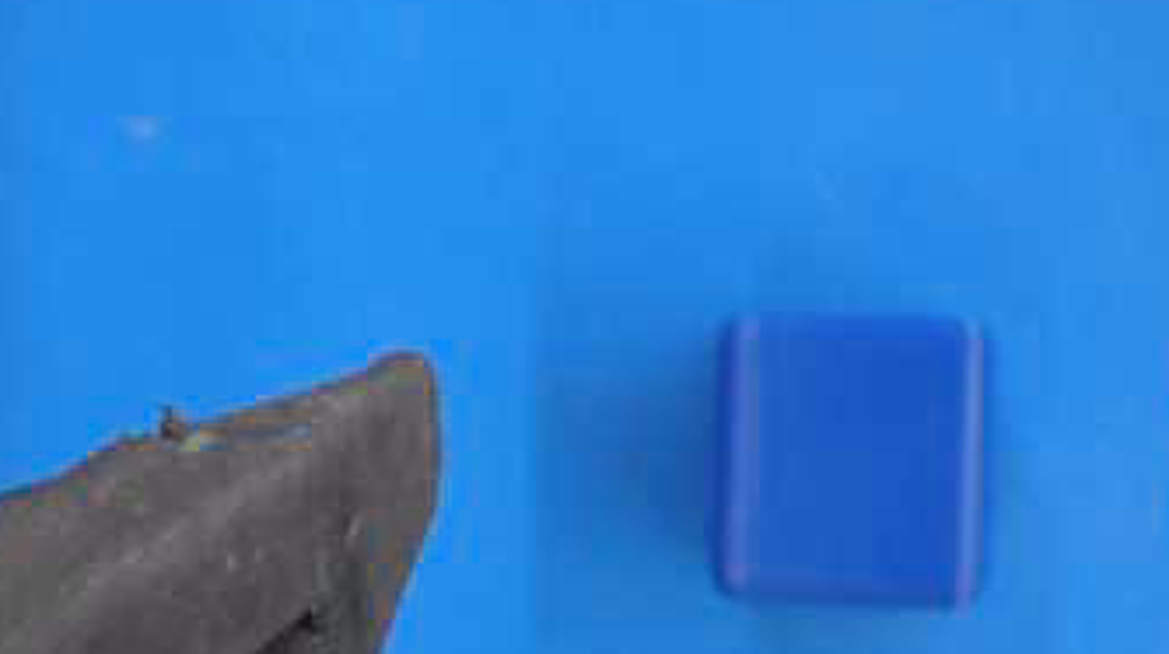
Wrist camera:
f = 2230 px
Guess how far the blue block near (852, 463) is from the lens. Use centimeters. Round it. 31cm
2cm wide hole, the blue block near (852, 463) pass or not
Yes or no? no
